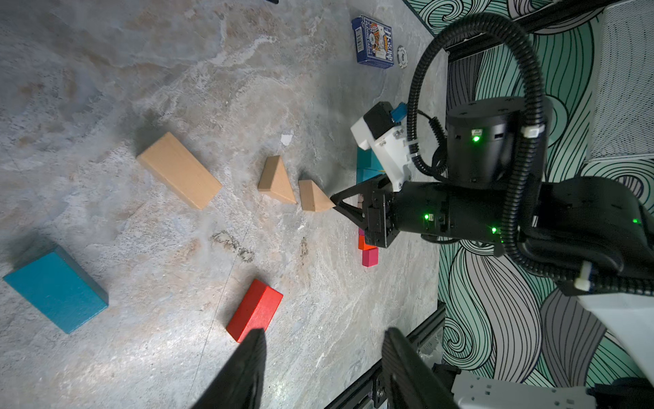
depth order the spot at pixel (234,331) vs the spot at pixel (590,44) - farther = The spot at pixel (590,44).
depth reading for the spot at pixel (479,143) = 0.187m.
deeper object, the spot at pixel (84,56) vs the spot at pixel (481,52) = The spot at pixel (481,52).
distance from camera to the spot at pixel (594,69) = 0.500m.
